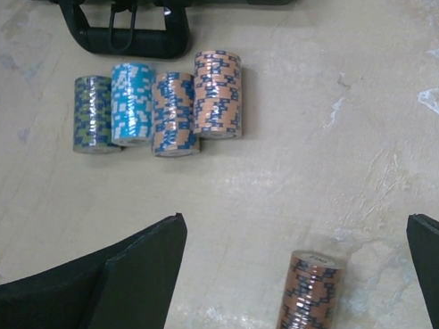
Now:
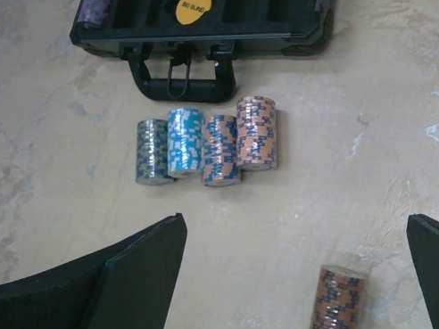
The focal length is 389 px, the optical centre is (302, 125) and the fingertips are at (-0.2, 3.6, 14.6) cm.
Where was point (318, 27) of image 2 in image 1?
out of view
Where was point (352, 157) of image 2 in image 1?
[331, 125]
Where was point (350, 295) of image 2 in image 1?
[325, 289]
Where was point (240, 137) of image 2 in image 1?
[198, 100]
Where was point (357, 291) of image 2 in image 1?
[333, 283]
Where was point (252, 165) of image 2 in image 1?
[213, 133]
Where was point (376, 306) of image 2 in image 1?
[353, 296]
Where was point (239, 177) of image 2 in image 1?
[197, 147]
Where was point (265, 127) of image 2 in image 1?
[228, 88]
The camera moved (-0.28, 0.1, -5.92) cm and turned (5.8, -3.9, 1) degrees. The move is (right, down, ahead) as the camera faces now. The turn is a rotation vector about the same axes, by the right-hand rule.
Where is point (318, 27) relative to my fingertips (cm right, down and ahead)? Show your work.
Match in image 1: out of view, so can't triangulate
Depth ≈ 37.5 cm
Right of the camera = (x − centre x) × depth ÷ focal length = (318 − 302) × 37.5 ÷ 389 = 1.5 cm
Down from the camera = (y − centre y) × depth ÷ focal length = (27 − 125) × 37.5 ÷ 389 = -9.4 cm
Offset = (right, down, depth) − fingertips = (1.5, -9.4, 37.5) − (-0.2, 3.6, 14.6) = (1.7, -13.0, 22.9) cm
If I closed now, would that point be between the fingertips? no
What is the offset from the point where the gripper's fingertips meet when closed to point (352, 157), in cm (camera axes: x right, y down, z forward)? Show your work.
Match in image 1: (331, 125)
Lens distortion: small
Without the rotation = (331, 125) rotated by (-5.8, 3.9, -1) degrees = (358, 164)
Shift in y = 164 − 157 = 7 px, too small to triangulate
Depth ≈ 37.6 cm
Right of the camera = (x − centre x) × depth ÷ focal length = (352 − 302) × 37.6 ÷ 389 = 4.8 cm
Down from the camera = (y − centre y) × depth ÷ focal length = (157 − 125) × 37.6 ÷ 389 = 3.1 cm
Offset = (right, down, depth) − fingertips = (4.8, 3.1, 37.6) − (-0.2, 3.6, 14.6) = (5.0, -0.5, 23.0) cm
If I closed now, would that point be between the fingertips? no
